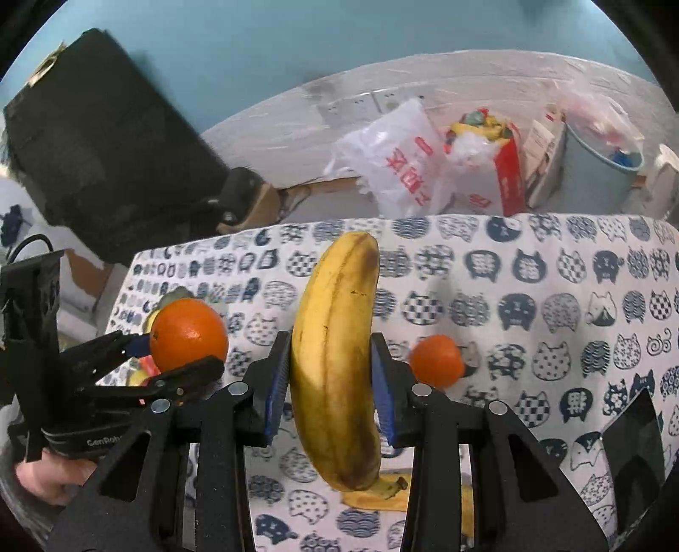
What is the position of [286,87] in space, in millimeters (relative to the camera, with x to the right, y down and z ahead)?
(-123, -547, 614)

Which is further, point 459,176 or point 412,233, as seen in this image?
point 459,176

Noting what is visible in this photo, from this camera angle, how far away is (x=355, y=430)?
92mm

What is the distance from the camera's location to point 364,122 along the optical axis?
2.197 feet

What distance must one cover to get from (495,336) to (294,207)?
910 millimetres

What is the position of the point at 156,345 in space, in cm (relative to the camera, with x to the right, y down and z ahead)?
(-11.9, 4.8, 14.9)

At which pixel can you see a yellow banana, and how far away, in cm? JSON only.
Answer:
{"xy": [335, 361], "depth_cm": 9.9}

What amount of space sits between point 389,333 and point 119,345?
24.6cm

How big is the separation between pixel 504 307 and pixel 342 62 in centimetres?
67.1

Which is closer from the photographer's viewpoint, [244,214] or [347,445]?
[347,445]

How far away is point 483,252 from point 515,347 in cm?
9.8

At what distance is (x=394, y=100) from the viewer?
0.579 meters

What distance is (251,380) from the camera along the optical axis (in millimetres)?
85

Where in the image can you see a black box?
(98,161)

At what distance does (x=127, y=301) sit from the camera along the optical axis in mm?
548

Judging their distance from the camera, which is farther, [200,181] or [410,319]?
[200,181]

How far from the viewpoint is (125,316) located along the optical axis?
52.2 centimetres

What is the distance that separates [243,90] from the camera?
640mm

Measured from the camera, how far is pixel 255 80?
23.64 inches
